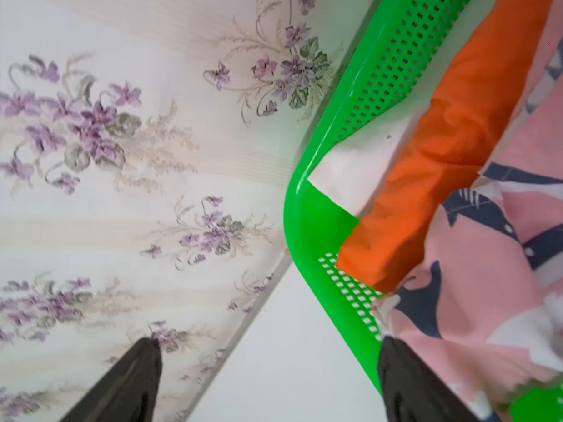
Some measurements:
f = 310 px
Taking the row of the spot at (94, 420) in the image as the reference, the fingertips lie above it.
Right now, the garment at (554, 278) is 16.1 centimetres from the gripper tips.
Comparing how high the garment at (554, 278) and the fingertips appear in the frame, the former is higher.
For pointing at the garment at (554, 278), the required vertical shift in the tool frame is down.
